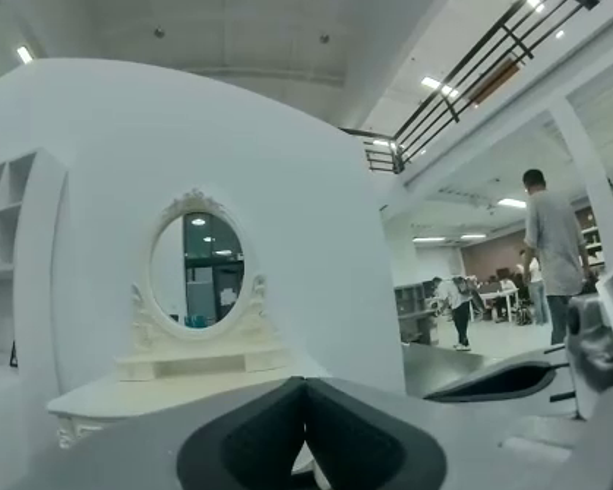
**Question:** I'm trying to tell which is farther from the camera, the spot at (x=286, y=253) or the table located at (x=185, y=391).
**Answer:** the spot at (x=286, y=253)

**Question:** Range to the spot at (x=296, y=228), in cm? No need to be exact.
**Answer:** 110 cm

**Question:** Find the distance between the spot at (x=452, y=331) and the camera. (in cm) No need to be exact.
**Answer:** 402 cm

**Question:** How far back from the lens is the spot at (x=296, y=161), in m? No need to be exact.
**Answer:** 1.22 m

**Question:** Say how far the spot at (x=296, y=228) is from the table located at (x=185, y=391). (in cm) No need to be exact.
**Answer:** 83 cm

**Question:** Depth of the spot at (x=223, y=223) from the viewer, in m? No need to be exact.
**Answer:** 1.03 m

